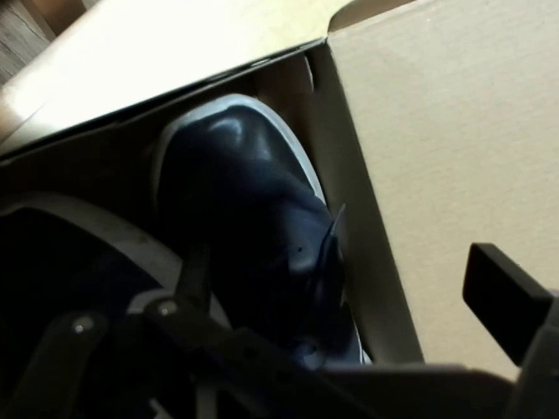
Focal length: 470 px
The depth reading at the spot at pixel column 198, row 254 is 14.4 centimetres.
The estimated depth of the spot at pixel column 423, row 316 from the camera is 26.5 centimetres.
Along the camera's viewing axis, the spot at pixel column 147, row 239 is 25.5 centimetres out.
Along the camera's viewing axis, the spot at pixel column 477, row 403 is 9.0 centimetres out.
